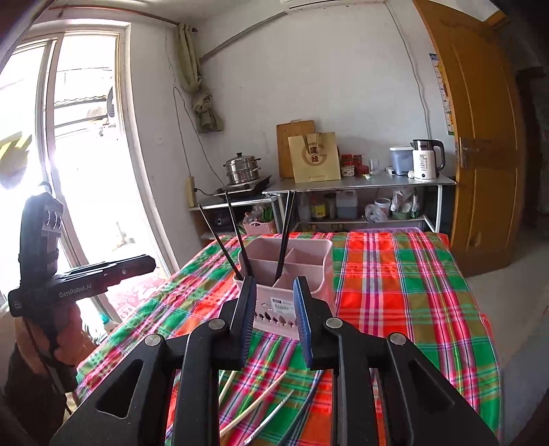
In camera coordinates, the surface at (327,103) has a depth of 1.3 m.
Comparing the surface at (207,247) and the surface at (169,204), the smaller distance from the camera belongs to the surface at (207,247).
The segment joining the surface at (207,247) and the surface at (255,57) has a length of 1.6 m.
The distance between the lens and the surface at (258,362) is 0.3 m.
In camera coordinates, the surface at (255,57) has a depth of 1.3 m.
The 3D distance between the surface at (258,362) and the surface at (127,298) comes to 2.0 m.
From the lens, the surface at (246,169) is about 1.5 m away.
A straight line from the surface at (246,169) to the surface at (169,204) would be 0.6 m long.
